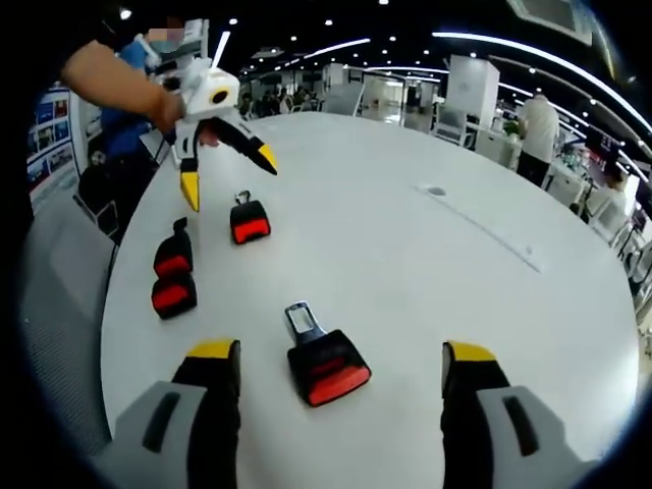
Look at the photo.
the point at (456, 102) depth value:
325.4 centimetres
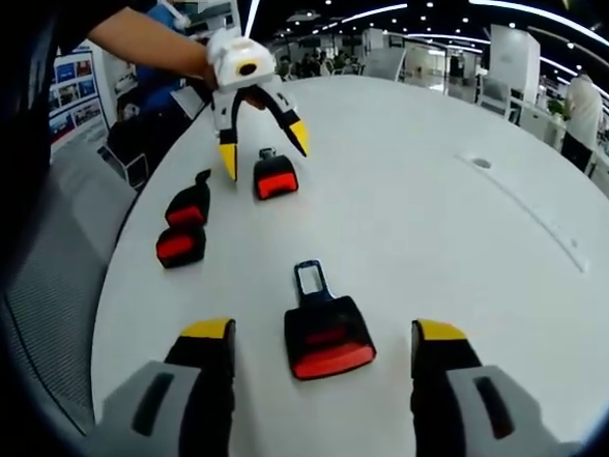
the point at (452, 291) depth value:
14.1 centimetres
